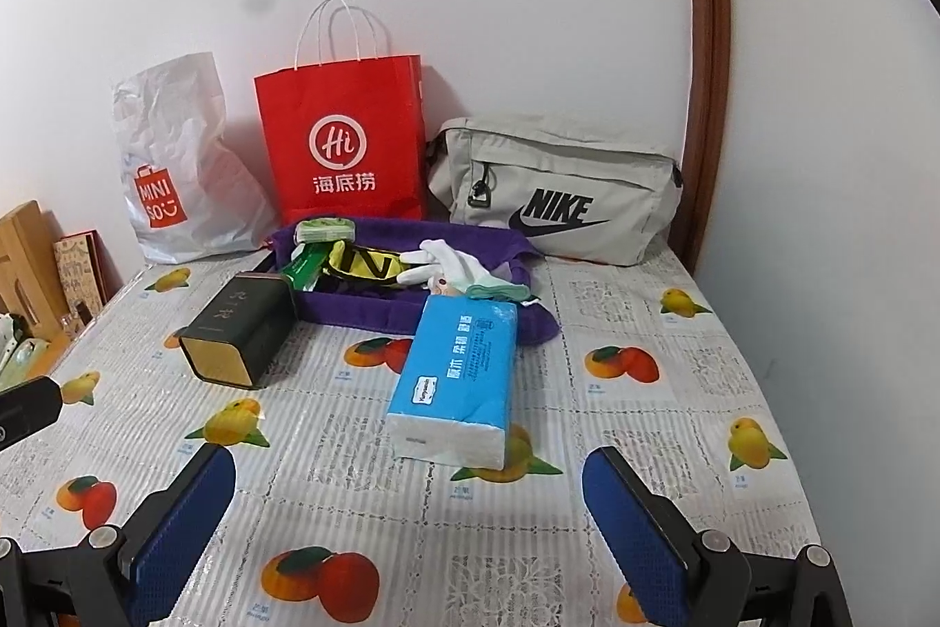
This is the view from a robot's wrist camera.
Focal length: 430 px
Which one is physically more compact, the blue tissue pack or the grey Nike bag @ [586, 196]? -> The blue tissue pack.
From the camera's view, to reach the red bag @ [341, 124], which way must the grey Nike bag @ [586, 196] travel horizontally? -> Left.
Toward the blue tissue pack, does the grey Nike bag @ [586, 196] need to move up or down in the image? -> Down.
The grey Nike bag @ [586, 196] doesn't move, so does the blue tissue pack have to travel farther from the camera or closer to the camera to get to it? -> Farther.
For the blue tissue pack to reach the red bag @ [341, 124], which depth direction relative to the camera is needed: farther or closer? -> Farther.
On the screen, to get to the red bag @ [341, 124], which vertical direction does the blue tissue pack need to take? -> Up.
